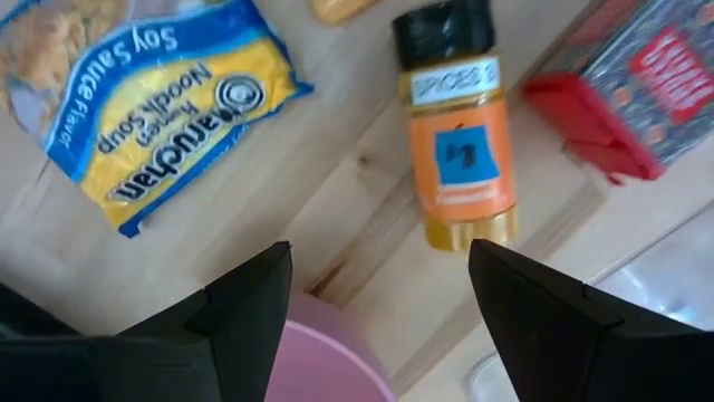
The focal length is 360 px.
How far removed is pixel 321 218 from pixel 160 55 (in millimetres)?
113

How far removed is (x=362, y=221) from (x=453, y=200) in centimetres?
6.3

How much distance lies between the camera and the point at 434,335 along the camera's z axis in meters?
0.23

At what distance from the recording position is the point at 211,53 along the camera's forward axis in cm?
16.2

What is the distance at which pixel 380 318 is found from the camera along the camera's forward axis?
225mm

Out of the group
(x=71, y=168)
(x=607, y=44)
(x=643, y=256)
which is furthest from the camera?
(x=643, y=256)

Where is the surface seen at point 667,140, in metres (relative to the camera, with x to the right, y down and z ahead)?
(0.133, -0.025, 0.152)

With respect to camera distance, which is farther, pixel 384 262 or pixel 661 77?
pixel 384 262

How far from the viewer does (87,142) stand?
172mm

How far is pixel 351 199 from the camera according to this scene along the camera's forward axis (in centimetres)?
20.7

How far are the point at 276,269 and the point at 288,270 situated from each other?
1.1 centimetres

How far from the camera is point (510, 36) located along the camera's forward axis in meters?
0.18

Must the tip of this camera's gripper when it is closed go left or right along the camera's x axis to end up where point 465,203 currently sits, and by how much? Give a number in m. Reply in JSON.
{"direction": "right", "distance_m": 0.039}

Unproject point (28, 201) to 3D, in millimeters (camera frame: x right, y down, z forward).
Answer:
(-193, 2, 212)

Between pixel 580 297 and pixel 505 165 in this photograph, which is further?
pixel 505 165

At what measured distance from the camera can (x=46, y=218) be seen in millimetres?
214

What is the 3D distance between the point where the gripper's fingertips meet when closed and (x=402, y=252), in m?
0.11

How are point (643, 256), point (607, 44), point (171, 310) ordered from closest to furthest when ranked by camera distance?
1. point (171, 310)
2. point (607, 44)
3. point (643, 256)

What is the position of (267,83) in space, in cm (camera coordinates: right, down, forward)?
(-4.1, -5.4, 16.9)

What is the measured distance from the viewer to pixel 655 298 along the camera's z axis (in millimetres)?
219

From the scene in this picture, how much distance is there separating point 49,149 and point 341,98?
0.476 feet

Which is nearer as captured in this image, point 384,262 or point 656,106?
point 656,106

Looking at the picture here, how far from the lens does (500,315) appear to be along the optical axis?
0.319 ft

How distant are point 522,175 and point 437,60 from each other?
0.09m

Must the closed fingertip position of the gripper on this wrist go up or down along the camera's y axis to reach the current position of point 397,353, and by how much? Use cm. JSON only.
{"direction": "down", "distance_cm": 8.0}

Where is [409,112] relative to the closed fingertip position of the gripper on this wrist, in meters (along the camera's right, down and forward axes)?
(0.014, -0.057, 0.053)

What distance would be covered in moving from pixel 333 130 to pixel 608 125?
12.7 cm
